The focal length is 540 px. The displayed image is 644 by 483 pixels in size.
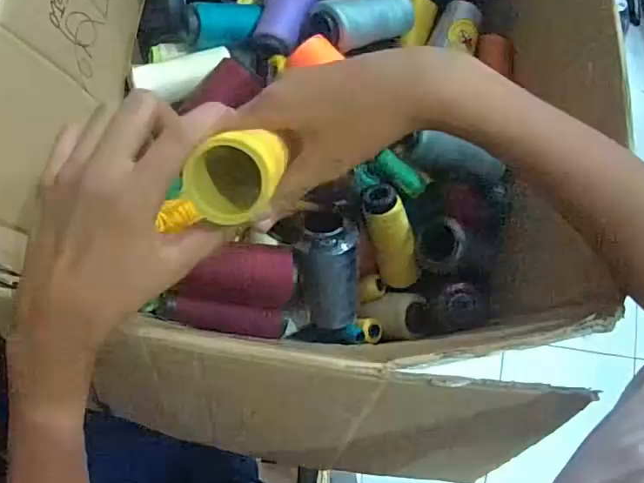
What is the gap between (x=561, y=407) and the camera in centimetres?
30.7

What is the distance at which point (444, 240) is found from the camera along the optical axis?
49.8 cm

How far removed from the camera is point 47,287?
0.24 m

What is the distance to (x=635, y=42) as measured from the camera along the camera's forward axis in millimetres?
1421

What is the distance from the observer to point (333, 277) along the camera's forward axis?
1.606 feet

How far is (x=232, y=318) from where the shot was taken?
18.05 inches

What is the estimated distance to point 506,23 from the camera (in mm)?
576
